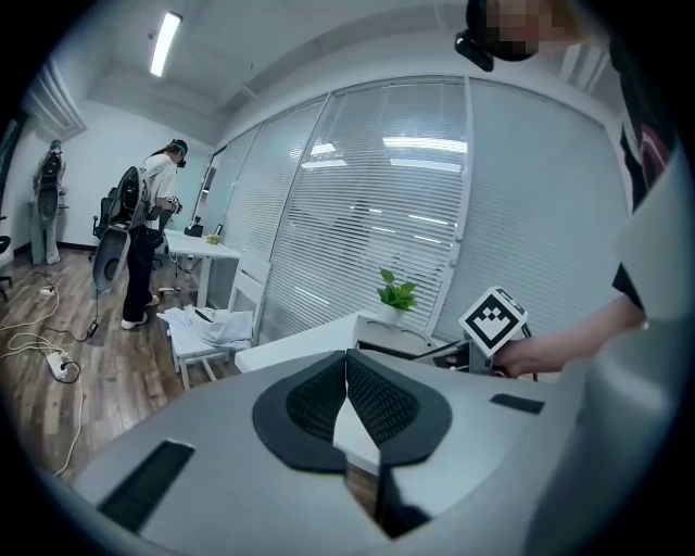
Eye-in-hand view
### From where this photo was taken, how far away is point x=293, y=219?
42 inches

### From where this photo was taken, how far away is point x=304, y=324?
38 inches

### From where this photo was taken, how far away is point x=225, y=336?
24 inches

